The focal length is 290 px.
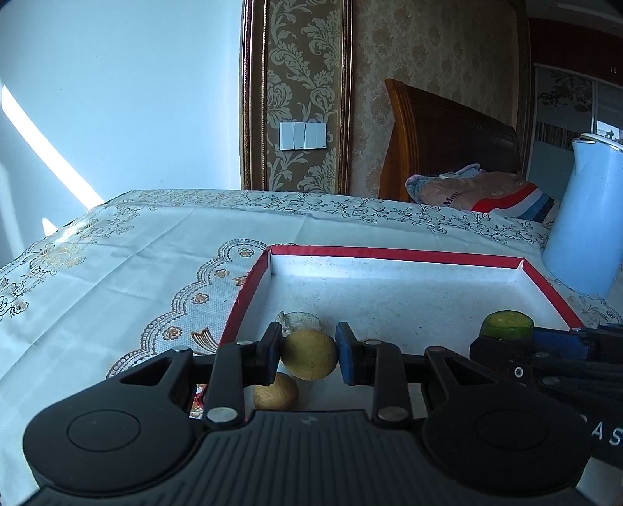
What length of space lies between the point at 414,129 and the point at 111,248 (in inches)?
45.16

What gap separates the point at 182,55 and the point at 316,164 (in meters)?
0.570

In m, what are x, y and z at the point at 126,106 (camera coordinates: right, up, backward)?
(-0.499, 0.420, -0.606)

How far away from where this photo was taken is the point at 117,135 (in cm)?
63.0

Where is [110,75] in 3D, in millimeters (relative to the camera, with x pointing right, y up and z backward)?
(-539, 502, -538)

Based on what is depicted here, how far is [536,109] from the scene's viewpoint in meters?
2.245

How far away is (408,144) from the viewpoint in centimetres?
106.0

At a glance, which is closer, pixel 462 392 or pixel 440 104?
pixel 462 392

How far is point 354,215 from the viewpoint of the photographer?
49.3 centimetres

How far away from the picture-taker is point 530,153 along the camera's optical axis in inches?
96.49

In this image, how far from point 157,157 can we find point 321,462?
0.866 metres

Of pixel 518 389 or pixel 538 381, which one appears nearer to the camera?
pixel 518 389

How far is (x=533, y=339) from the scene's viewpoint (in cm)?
12.6

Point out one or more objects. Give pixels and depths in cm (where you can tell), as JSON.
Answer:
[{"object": "red-rimmed white tray", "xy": [389, 253], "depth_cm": 30.2}, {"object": "pale blue kettle", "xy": [588, 218]}, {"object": "round tan fruit", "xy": [308, 354], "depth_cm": 13.1}, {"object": "lace tablecloth", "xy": [136, 249]}]

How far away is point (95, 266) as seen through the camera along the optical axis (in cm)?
31.5

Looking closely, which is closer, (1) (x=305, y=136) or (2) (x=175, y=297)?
(2) (x=175, y=297)

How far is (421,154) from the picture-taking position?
1.117m

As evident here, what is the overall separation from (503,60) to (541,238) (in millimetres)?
2201
